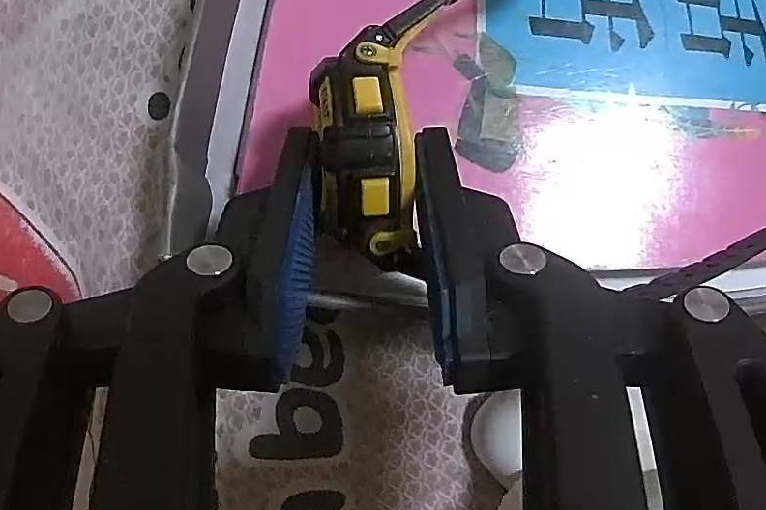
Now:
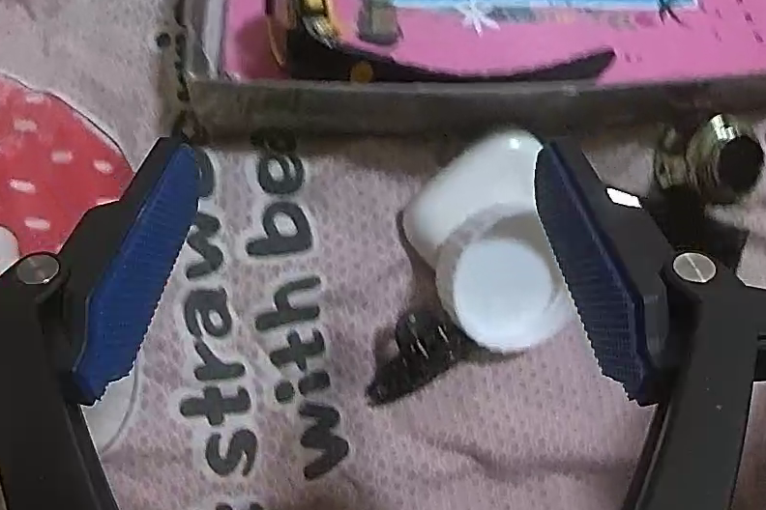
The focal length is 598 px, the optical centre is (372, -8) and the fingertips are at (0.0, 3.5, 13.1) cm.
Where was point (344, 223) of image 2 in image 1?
[392, 423]
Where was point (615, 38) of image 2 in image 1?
out of view
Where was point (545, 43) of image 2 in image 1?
[722, 172]
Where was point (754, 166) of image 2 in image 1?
out of view
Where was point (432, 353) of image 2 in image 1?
out of view
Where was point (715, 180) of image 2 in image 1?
out of view
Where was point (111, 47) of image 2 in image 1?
[84, 110]
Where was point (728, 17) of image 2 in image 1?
out of view
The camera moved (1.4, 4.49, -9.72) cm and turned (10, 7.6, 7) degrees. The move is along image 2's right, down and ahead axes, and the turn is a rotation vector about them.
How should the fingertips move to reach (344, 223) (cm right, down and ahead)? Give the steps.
In image 1: (392, 423)
Lens distortion: too large to triangulate
Estimated depth ≈ 19.7 cm
Right of the camera ≈ -1.0 cm
Down from the camera ≈ 8.0 cm
Offset = (right, down, depth) − fingertips = (-1.0, 8.0, 19.7) − (0.0, 3.5, 13.1) = (-1.0, 4.5, 6.6) cm
Between the fingers? no
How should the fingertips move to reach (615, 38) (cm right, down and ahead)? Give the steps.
In image 1: out of view, so can't triangulate
Estimated depth ≈ 25.2 cm
Right of the camera ≈ 10.9 cm
Down from the camera ≈ 2.0 cm
Offset = (right, down, depth) − fingertips = (10.9, 2.0, 25.2) − (0.0, 3.5, 13.1) = (10.9, -1.5, 12.1) cm
Between the fingers? no
